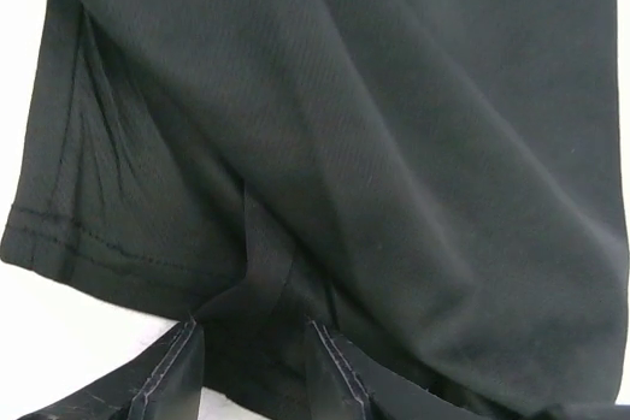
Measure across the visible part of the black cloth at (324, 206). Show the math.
Physical span ~ 20.7 cm
Edges: (12, 206), (622, 206)
Span in the image = 622 - 12 = 610 px
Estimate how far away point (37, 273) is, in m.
0.14
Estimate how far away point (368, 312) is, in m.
0.15
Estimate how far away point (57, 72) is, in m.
0.13
